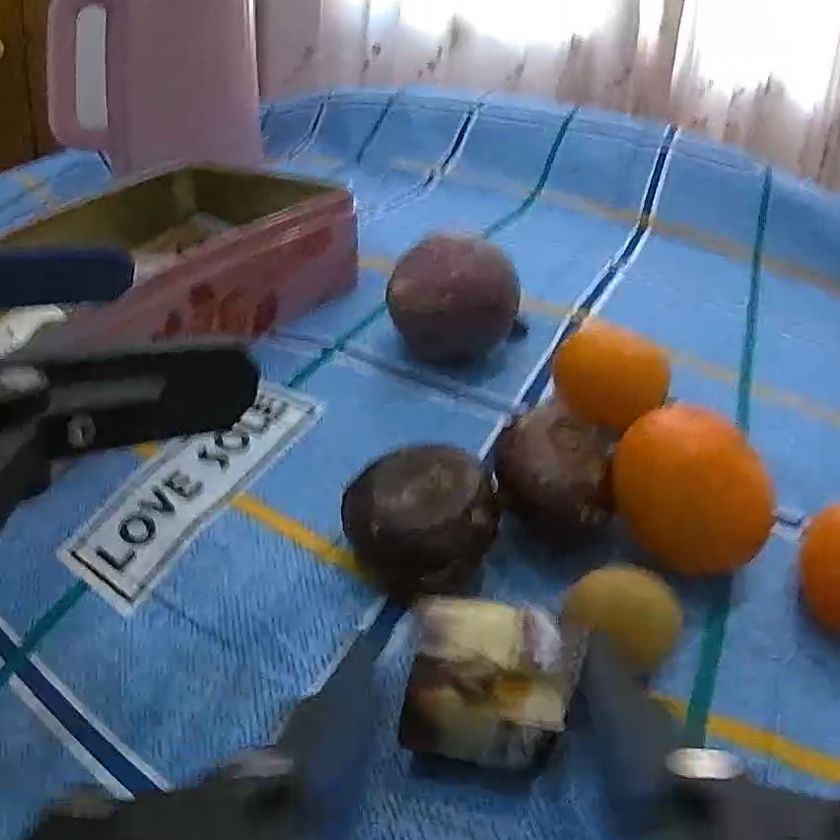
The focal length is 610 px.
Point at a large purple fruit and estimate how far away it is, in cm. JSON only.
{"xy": [453, 294], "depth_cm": 19.6}
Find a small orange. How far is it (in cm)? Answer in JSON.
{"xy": [693, 490], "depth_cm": 14.0}
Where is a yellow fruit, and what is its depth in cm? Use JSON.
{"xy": [622, 601], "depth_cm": 12.7}
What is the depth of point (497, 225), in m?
0.339
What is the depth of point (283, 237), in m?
0.218
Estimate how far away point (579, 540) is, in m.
0.151
